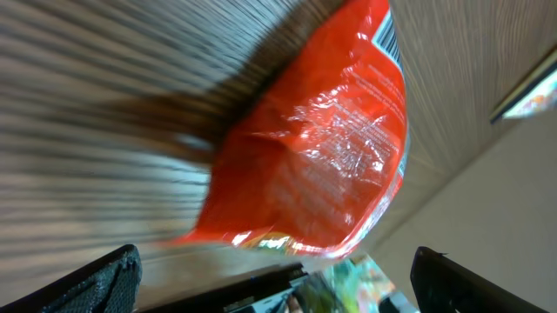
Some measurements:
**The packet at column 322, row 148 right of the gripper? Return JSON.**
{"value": true}

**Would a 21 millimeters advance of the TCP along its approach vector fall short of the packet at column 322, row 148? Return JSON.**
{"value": true}

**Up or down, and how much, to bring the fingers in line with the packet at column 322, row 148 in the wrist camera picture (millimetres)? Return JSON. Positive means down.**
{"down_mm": -24}

